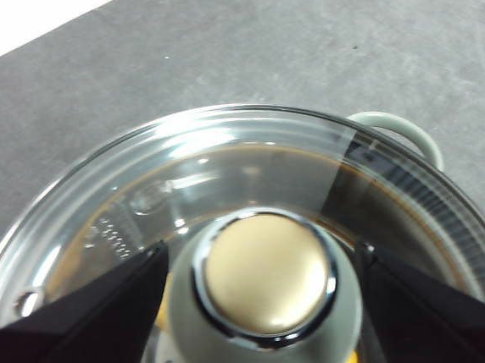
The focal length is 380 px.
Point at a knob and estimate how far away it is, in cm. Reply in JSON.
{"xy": [265, 286], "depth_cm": 11.9}
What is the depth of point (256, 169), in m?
0.24
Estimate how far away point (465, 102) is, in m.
0.42
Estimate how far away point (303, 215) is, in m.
0.25
